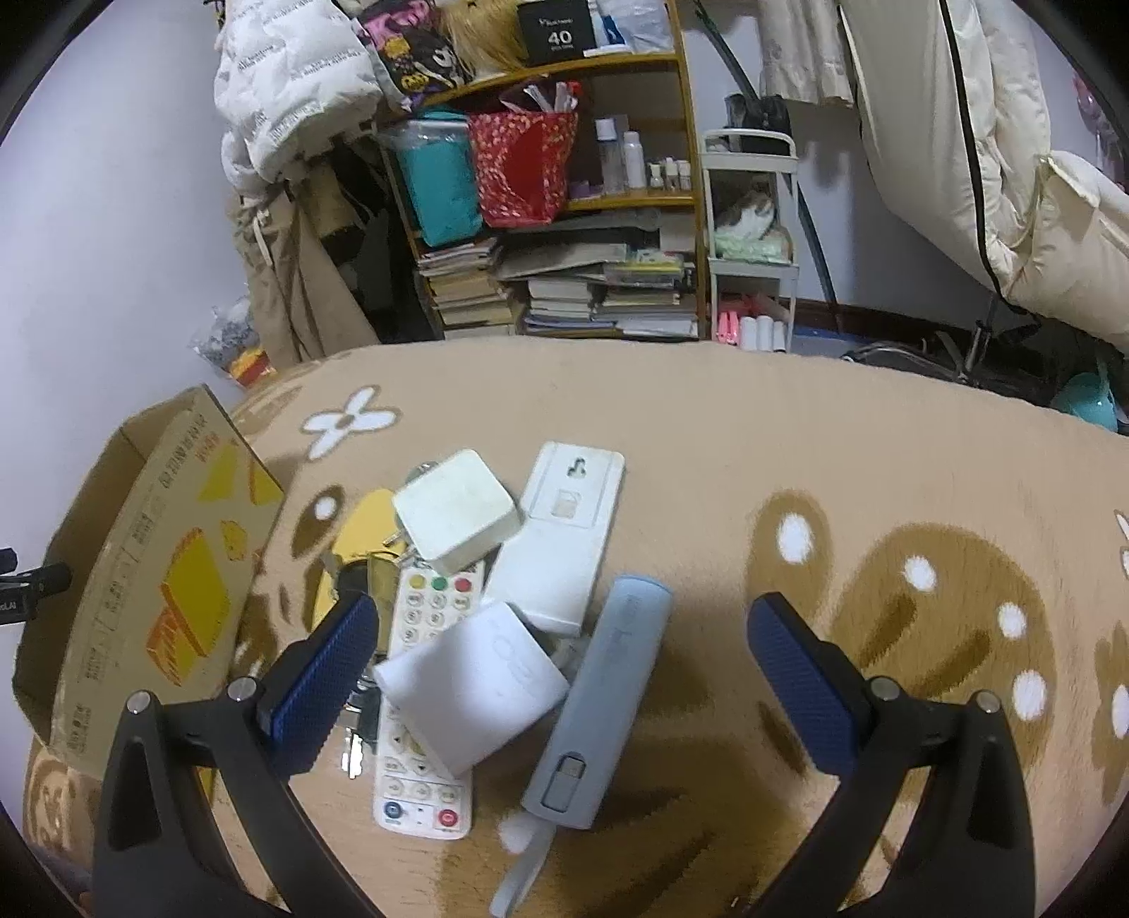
<question>how far and which way, in camera directions (left/right, up/down, forward/back), is the white remote at column 421, row 791 from the white cube-shaped block at column 473, row 689?</question>
<answer>left by 2.4 cm / down by 4.9 cm / back by 1.0 cm</answer>
<question>Relative to the photo, should the white square charger be pushed down or up so it arrives at the white remote?</question>
<answer>down</answer>
<question>From what you can see, is the white square charger too wide to fit between fingers opened to 10 cm?</question>
<answer>no</answer>
<question>The long white flat case at column 565, row 537 stays where it is. Does the white cube-shaped block at column 473, row 689 need to move up or down in the image to get there?</question>
<answer>up</answer>
<question>relative to the camera, is the white remote farther or closer than the long white flat case at column 565, row 537?</question>
<answer>closer</answer>
<question>To be at the white square charger, must the white remote go farther from the camera or closer to it?</question>
<answer>farther</answer>
